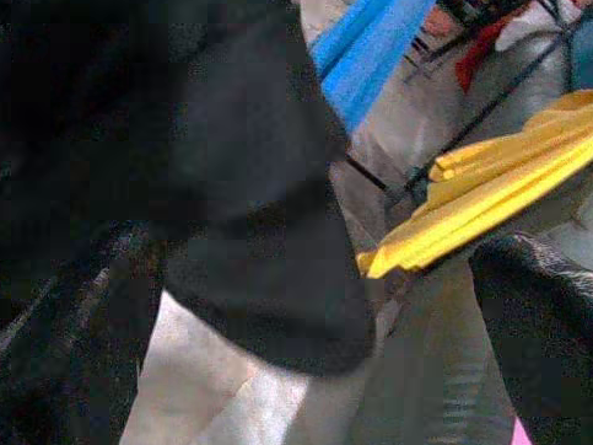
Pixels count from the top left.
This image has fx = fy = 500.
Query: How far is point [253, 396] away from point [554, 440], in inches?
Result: Approximately 32 in.
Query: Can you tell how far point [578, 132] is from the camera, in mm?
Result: Somewhere near 628 mm.
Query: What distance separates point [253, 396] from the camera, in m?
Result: I'd estimate 0.84 m.
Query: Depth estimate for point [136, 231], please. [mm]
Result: The depth is 93 mm.
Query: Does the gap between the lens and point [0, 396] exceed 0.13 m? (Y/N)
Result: N
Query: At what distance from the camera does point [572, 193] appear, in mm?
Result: 773 mm or so.
